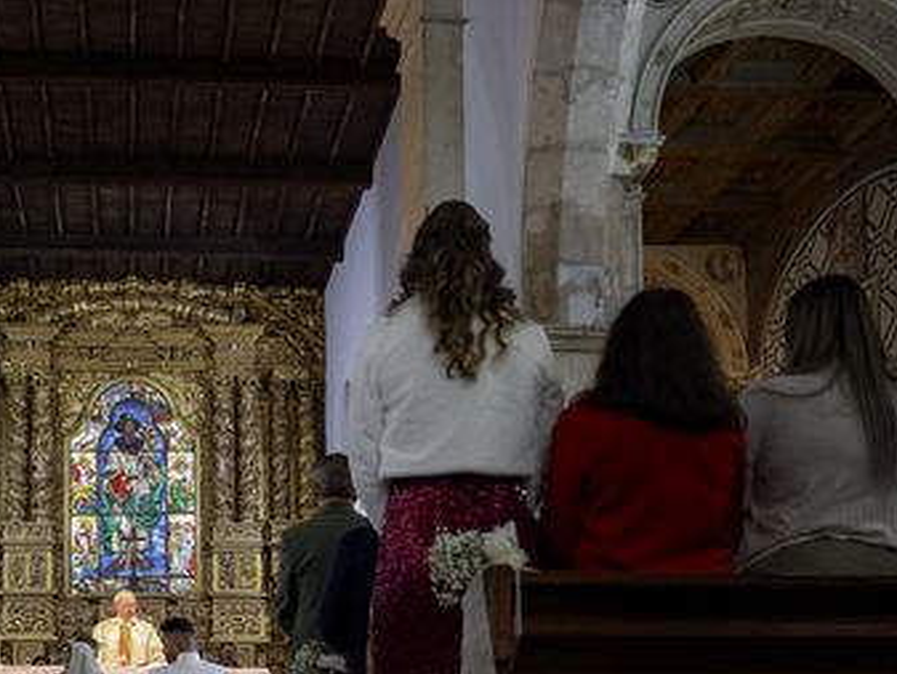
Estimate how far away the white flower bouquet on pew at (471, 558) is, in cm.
408.6
